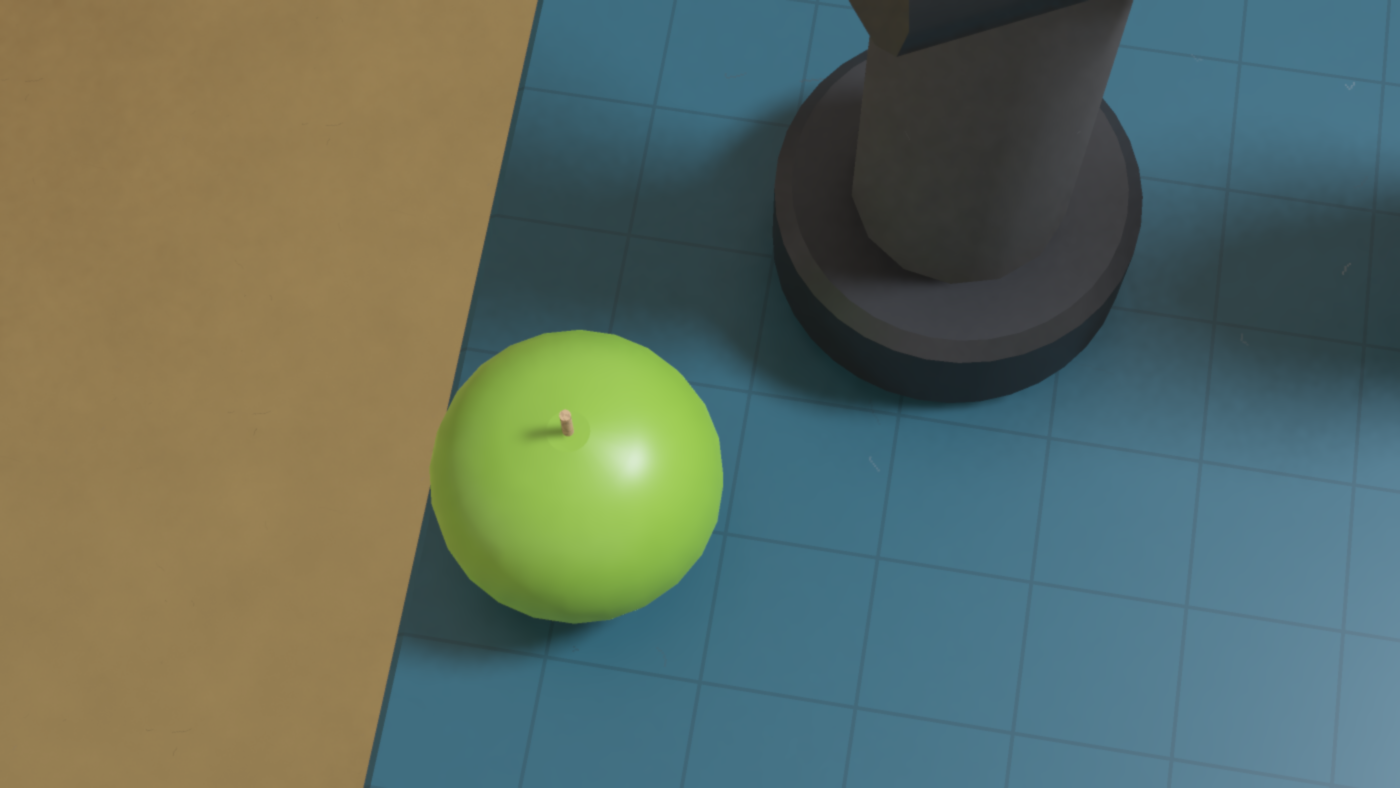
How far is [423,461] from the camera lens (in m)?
1.35

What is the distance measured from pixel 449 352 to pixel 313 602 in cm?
16.9

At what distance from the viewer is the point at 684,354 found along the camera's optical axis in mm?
576

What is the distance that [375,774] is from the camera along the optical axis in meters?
0.54

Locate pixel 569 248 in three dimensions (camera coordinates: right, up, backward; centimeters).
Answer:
(-3.3, 3.7, -58.7)

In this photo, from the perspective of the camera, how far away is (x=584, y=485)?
500 millimetres

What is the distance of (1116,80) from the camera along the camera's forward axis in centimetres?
60.2

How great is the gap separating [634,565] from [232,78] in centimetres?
99.8

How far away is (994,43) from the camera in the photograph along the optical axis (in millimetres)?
438

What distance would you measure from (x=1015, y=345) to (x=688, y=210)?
98 millimetres

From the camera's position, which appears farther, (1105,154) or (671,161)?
(671,161)

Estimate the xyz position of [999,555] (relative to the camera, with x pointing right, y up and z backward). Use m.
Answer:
(0.072, -0.039, -0.557)

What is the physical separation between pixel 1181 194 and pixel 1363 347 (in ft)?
0.20

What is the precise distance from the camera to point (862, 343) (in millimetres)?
548

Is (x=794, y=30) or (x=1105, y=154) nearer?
(x=1105, y=154)

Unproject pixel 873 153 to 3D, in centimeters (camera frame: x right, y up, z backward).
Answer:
(3.9, 5.4, -51.4)

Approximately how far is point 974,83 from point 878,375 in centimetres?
12.1

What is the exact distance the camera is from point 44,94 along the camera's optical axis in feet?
4.71

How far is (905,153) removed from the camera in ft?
1.63
